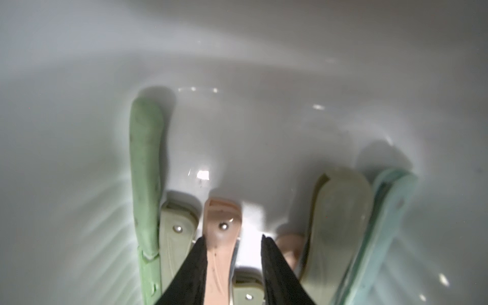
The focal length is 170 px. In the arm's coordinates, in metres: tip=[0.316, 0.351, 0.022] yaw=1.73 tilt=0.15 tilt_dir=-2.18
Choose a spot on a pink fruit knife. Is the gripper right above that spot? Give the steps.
Pink fruit knife: at (222, 237)
Spot straight below the gripper: (238, 242)
Error right in the image ≈ -0.009 m
Error up in the image ≈ 0.005 m
Image right, in the arm's axes = (cos(yaw), sin(yaw)) = (cos(1.73), sin(1.73)) = (-0.159, 0.987)
Image up, in the arm's axes = (-sin(yaw), cos(yaw)) = (-0.987, -0.159)
Move = error right × image right + error up × image up = -0.009 × (-0.159, 0.987) + 0.005 × (-0.987, -0.159) = (-0.004, -0.010) m
Target = tip + move = (0.316, 0.351) + (-0.004, -0.010) = (0.312, 0.341) m
Distance to move = √((-0.004)² + (-0.010)²) = 0.011 m
Lined up (within 0.02 m)? 0.011 < 0.02, so yes
